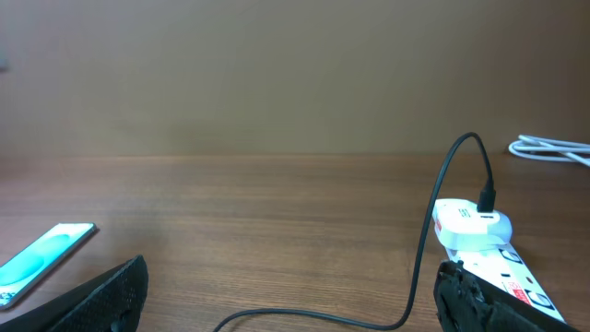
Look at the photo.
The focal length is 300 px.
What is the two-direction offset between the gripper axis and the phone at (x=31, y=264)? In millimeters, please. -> 331 millimeters left and 198 millimeters down
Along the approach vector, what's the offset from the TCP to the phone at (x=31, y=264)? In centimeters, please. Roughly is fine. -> 21 centimeters
